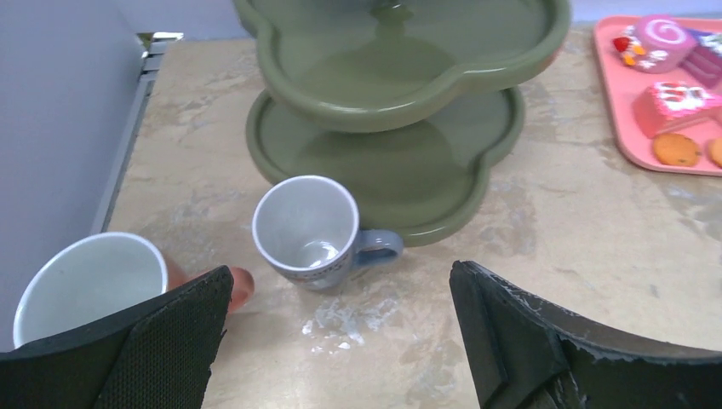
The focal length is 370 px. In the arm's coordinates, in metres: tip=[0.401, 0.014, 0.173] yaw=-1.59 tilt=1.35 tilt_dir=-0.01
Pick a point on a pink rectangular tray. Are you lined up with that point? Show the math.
Pink rectangular tray: at (627, 81)
Going straight down, the gripper lands at: (363, 340)
Gap right in the image ≈ 0.291 m
Gap up in the image ≈ 0.271 m
Image right, in the arm's axes = (cos(yaw), sin(yaw)) = (cos(-1.59), sin(-1.59)) = (-0.019, -1.000)
Image up, in the arm's axes = (-sin(yaw), cos(yaw)) = (1.000, -0.019)
Move = gap right × image right + gap up × image up = 0.291 × (-0.019, -1.000) + 0.271 × (1.000, -0.019) = (0.265, -0.296) m
Target = tip + move = (0.401, 0.014) + (0.265, -0.296) = (0.666, -0.282) m
Length of the move = √(0.265² + (-0.296)²) = 0.397 m
Lined up (within 0.02 m)? 0.397 ≥ 0.02, so no
